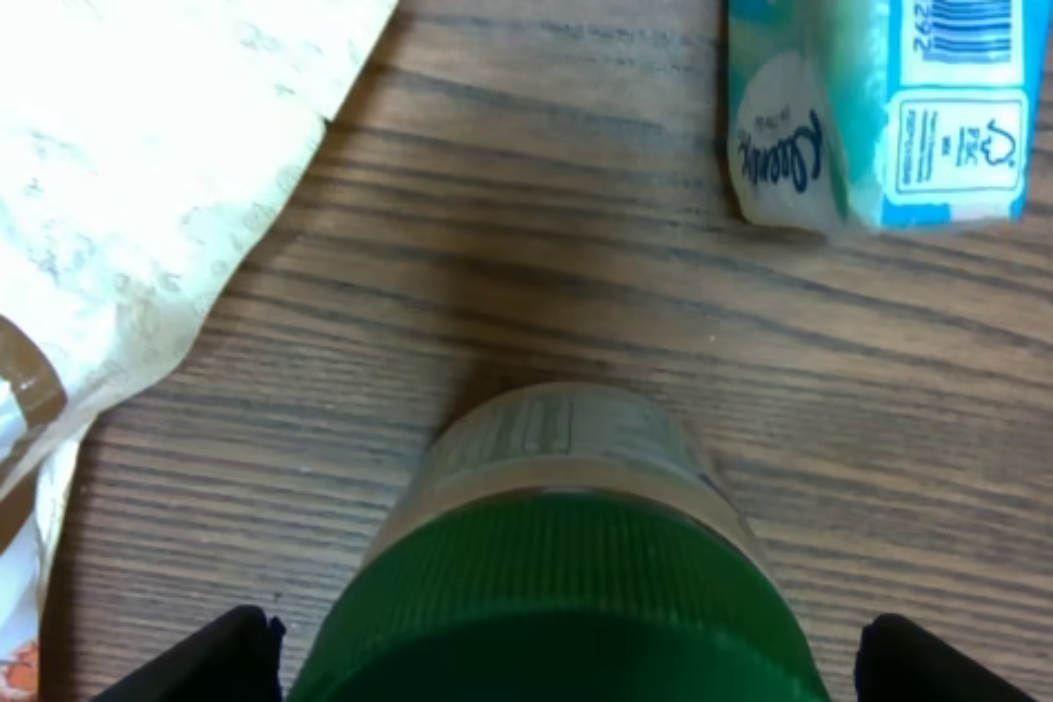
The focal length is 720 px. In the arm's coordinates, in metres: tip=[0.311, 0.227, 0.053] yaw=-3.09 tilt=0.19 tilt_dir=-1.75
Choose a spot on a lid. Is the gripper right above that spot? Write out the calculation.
Lid: pixel (563, 647)
Spot straight below the gripper: (578, 486)
Offset right in the image ≈ -0.003 m
Offset up in the image ≈ 0.019 m (as if seen from straight overhead; perspective puts the point's pixel below the landing spot)
Image right, in the arm's axes = (cos(yaw), sin(yaw)) = (cos(-3.09), sin(-3.09)) = (-0.999, -0.052)
Image up, in the arm's axes = (-sin(yaw), cos(yaw)) = (0.052, -0.999)
Move = offset right * image right + offset up * image up = -0.003 * (-0.999, -0.052) + 0.019 * (0.052, -0.999) = (0.004, -0.019) m
New position = tip + move = (0.311, 0.227) + (0.004, -0.019) = (0.315, 0.208) m
Distance to move = sqrt(0.004^2 + (-0.019)^2) = 0.019 m
Lined up (within 0.02 m)? 0.019 < 0.02, so yes
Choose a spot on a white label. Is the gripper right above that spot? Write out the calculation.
White label: pixel (958, 129)
Spot straight below the gripper: (578, 486)
Offset right in the image ≈ 0.044 m
Offset up in the image ≈ 0.067 m
Image right, in the arm's axes = (cos(yaw), sin(yaw)) = (cos(-3.09), sin(-3.09)) = (-0.999, -0.052)
Image up, in the arm's axes = (-sin(yaw), cos(yaw)) = (0.052, -0.999)
Move = offset right * image right + offset up * image up = 0.044 * (-0.999, -0.052) + 0.067 * (0.052, -0.999) = (-0.040, -0.069) m
New position = tip + move = (0.311, 0.227) + (-0.040, -0.069) = (0.271, 0.158) m
Distance to move = sqrt((-0.040)^2 + (-0.069)^2) = 0.080 m
Lined up (within 0.02 m)? 0.080 >= 0.02, so no
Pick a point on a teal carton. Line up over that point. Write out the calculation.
Teal carton: pixel (885, 83)
Spot straight below the gripper: (578, 486)
Offset right in the image ≈ 0.034 m
Offset up in the image ≈ 0.071 m
Image right, in the arm's axes = (cos(yaw), sin(yaw)) = (cos(-3.09), sin(-3.09)) = (-0.999, -0.052)
Image up, in the arm's axes = (-sin(yaw), cos(yaw)) = (0.052, -0.999)
Move = offset right * image right + offset up * image up = 0.034 * (-0.999, -0.052) + 0.071 * (0.052, -0.999) = (-0.030, -0.073) m
New position = tip + move = (0.311, 0.227) + (-0.030, -0.073) = (0.281, 0.154) m
Distance to move = sqrt((-0.030)^2 + (-0.073)^2) = 0.079 m
Lined up to begin with (within 0.02 m)? 0.079 >= 0.02, so no
